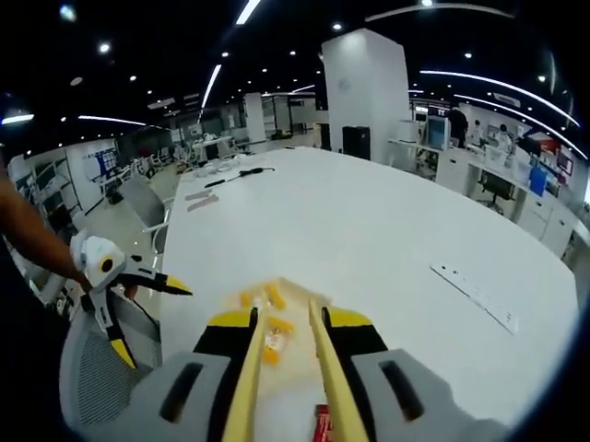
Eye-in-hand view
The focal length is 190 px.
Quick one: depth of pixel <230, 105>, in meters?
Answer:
5.585 m.
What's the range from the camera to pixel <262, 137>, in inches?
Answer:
236.7 in.
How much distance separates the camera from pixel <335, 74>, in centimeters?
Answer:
246.3 cm.
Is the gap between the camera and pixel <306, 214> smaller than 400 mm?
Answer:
No.
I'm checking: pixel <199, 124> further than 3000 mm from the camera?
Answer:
Yes.
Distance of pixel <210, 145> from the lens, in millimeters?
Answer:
4744 mm.
